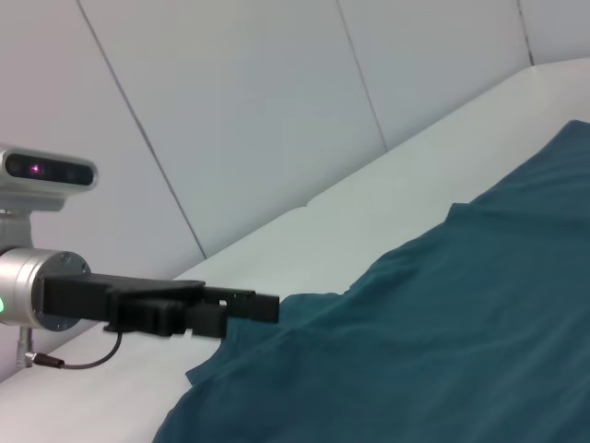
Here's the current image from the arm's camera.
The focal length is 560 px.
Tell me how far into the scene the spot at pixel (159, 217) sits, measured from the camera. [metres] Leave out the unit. 0.857
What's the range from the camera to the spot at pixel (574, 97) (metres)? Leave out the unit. 0.861
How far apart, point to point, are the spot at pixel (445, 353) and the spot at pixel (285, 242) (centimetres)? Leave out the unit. 40.8
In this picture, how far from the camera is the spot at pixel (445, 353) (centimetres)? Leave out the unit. 42.6
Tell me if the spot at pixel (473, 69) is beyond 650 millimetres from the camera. Yep
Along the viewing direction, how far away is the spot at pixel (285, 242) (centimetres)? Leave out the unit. 80.6
